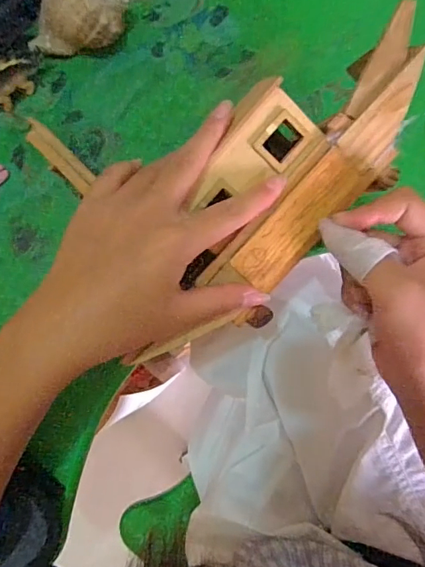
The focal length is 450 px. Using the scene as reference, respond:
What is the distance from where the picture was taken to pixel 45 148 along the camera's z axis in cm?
25.5

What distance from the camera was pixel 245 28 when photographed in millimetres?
356

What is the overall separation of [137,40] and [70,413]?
292 mm

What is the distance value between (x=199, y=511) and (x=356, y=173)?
37.2cm

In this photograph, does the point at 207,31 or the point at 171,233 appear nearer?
the point at 171,233

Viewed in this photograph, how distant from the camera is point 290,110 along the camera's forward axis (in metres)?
0.26

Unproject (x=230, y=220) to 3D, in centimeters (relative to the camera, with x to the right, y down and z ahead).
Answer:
(0.8, -3.4, 24.1)

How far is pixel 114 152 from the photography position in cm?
34.2

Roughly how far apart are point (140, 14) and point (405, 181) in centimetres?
24.4

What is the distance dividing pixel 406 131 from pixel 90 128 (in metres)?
0.24

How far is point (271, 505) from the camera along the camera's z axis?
439 mm

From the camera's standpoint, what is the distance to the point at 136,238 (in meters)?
0.22

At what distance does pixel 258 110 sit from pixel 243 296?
105 millimetres

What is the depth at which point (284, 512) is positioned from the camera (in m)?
0.43

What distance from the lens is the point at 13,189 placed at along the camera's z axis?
0.34m

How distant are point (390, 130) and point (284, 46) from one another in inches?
5.17

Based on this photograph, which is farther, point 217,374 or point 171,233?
point 217,374

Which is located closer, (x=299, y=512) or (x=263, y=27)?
(x=263, y=27)

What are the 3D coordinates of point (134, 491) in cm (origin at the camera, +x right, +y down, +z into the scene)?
(-16.3, 42.6, 92.7)

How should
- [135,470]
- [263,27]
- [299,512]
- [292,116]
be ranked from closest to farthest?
[292,116], [263,27], [299,512], [135,470]

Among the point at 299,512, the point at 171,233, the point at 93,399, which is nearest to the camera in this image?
the point at 171,233

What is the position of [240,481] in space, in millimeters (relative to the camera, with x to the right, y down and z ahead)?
(26, 195, 455)

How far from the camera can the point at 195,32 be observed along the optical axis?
1.166ft
